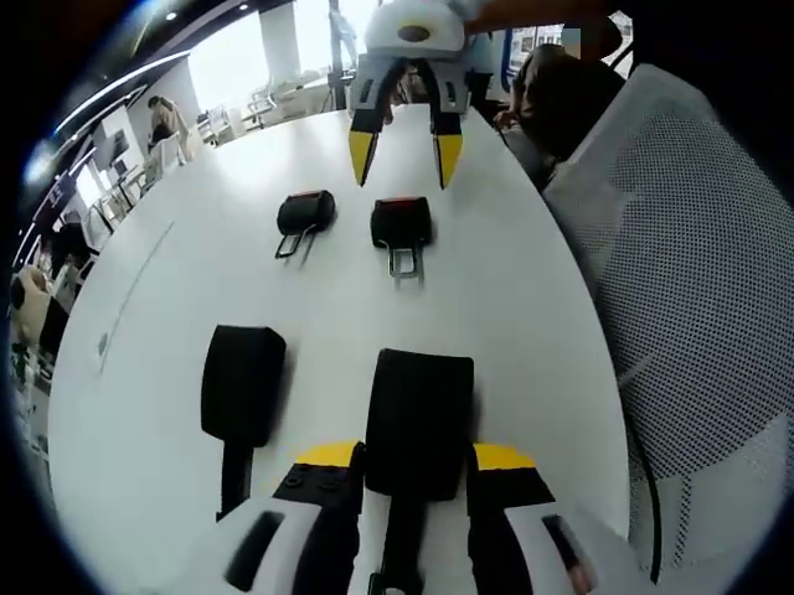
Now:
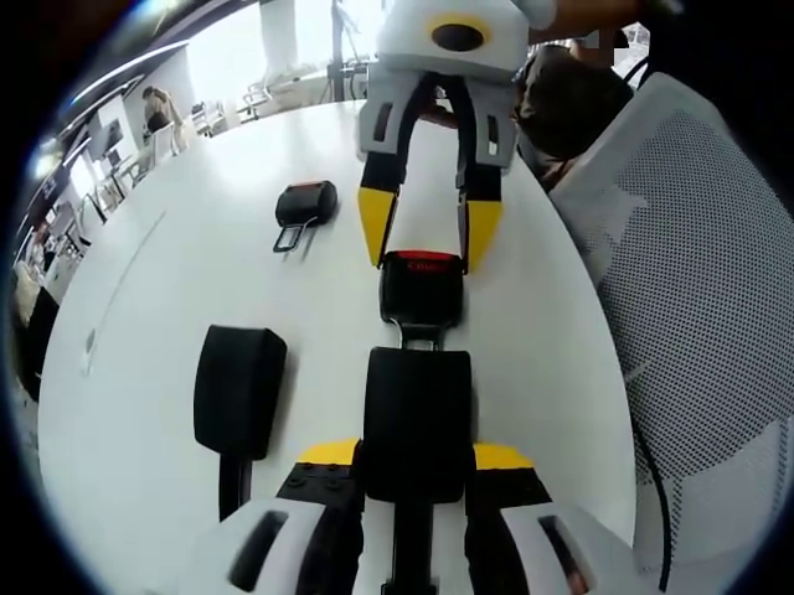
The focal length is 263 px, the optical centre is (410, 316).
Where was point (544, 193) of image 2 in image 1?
[538, 194]
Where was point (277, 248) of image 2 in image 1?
[278, 255]
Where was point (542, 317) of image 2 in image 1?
[532, 315]
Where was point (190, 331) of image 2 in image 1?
[199, 332]
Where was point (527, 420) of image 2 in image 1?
[514, 415]
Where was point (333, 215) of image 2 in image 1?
[330, 222]
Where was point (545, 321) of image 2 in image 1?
[534, 319]
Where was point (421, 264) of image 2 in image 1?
moved
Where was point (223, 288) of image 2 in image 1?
[230, 292]
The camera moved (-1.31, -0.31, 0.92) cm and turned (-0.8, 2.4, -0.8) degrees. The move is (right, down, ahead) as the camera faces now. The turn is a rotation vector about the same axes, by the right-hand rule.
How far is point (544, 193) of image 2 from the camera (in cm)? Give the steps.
Match in image 1: (538, 194)
Lens distortion: too large to triangulate
Depth by eye ≈ 25.4 cm
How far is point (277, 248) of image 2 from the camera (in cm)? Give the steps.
Match in image 1: (278, 255)
Lens distortion: too large to triangulate
Depth by eye ≈ 18.1 cm
